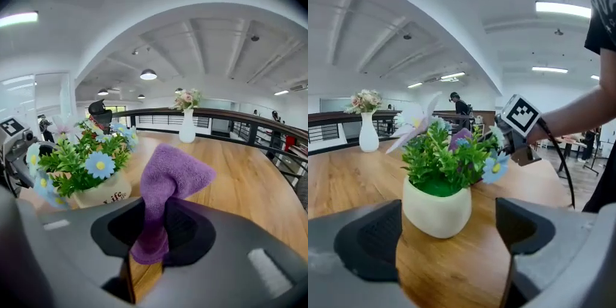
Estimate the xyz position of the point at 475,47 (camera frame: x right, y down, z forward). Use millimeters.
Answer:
(328, -2071, 1630)

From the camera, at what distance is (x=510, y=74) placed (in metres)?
3.809

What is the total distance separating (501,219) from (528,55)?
15.309 ft

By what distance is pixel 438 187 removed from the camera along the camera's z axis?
0.541 ft

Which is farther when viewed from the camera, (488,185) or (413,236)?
(488,185)

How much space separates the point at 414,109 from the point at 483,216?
21.9 cm

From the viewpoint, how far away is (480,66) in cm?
195.9

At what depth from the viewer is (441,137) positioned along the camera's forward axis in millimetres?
159

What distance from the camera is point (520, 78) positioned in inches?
146.56

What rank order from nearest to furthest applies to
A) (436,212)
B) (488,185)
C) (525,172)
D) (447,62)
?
(436,212) → (488,185) → (525,172) → (447,62)

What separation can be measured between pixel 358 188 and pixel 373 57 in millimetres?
5386

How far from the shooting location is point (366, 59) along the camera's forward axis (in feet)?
8.115

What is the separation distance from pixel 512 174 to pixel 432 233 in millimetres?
328

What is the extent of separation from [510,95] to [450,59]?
277.2 centimetres

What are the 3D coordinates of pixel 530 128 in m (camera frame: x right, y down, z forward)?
(0.143, -0.051, 0.212)

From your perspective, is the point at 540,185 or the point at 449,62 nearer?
the point at 540,185

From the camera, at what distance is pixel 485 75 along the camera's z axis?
242.8cm

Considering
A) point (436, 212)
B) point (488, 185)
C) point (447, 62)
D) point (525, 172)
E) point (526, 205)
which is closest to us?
point (526, 205)

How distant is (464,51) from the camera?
4.664 feet

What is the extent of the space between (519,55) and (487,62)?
1687mm

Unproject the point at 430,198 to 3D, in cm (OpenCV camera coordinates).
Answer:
(-4.1, 5.9, 14.0)

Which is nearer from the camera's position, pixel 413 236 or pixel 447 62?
pixel 413 236

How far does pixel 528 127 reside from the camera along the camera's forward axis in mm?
212
